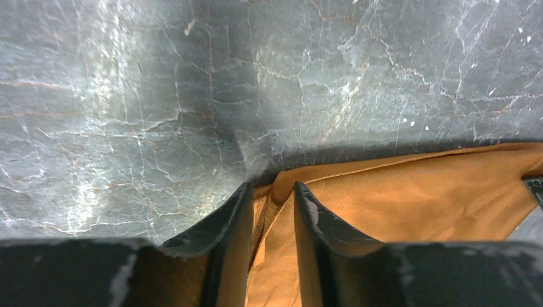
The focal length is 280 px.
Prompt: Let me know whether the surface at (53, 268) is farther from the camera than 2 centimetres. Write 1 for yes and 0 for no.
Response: 1

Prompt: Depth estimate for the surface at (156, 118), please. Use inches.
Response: About 4.9 inches

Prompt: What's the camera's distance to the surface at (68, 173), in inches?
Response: About 5.0 inches

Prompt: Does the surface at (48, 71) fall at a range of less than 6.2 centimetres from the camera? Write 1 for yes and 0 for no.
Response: 0

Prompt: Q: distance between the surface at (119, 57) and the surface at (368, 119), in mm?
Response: About 126 millimetres

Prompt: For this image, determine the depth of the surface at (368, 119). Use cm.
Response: About 15.8 centimetres

